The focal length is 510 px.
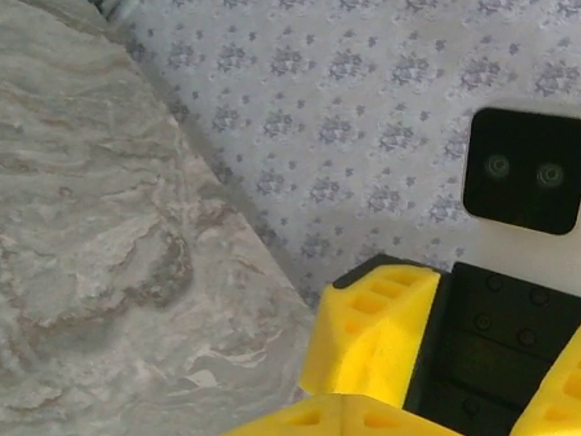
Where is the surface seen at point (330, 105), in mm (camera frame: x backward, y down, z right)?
(-697, -153, 56)

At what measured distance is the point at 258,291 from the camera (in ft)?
2.162

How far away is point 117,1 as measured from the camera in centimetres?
78.5

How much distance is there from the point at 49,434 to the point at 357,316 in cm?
35.1

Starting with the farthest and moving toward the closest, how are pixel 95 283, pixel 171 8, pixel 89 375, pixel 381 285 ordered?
pixel 171 8
pixel 95 283
pixel 89 375
pixel 381 285

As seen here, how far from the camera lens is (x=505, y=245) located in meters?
0.182

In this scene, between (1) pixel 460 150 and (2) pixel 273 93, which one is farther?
(2) pixel 273 93

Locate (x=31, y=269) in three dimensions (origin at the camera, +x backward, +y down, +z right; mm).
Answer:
(-460, 46, -225)

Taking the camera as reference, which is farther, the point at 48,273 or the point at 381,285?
the point at 48,273

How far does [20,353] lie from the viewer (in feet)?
1.357

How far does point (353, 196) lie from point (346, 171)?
36 mm

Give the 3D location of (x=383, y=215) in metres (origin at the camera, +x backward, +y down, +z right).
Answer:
(-0.700, -0.003, 0.130)

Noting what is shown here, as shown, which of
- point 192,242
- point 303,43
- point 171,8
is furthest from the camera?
point 171,8

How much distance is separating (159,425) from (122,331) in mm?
93

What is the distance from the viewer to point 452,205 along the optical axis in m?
0.653

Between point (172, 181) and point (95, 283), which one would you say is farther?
point (172, 181)

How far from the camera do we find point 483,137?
0.580 feet

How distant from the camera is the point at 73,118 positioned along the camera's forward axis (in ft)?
1.956

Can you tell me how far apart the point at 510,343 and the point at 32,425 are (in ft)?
1.196

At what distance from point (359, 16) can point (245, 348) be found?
1.431 feet

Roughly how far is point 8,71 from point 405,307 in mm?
563

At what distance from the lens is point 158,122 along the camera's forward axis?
0.705m

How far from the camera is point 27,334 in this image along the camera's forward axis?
42.6cm
